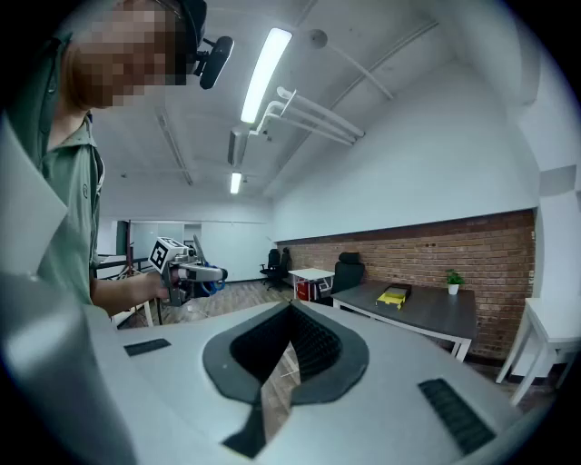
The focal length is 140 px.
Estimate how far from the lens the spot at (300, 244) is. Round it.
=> approximately 336 centimetres
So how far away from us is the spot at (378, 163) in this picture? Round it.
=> approximately 141 centimetres
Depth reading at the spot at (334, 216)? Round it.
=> approximately 213 centimetres
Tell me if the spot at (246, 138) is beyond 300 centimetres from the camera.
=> no
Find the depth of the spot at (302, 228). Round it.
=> approximately 300 centimetres
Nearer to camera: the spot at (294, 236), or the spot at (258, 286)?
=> the spot at (294, 236)
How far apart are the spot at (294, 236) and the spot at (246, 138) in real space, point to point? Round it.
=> approximately 231 centimetres
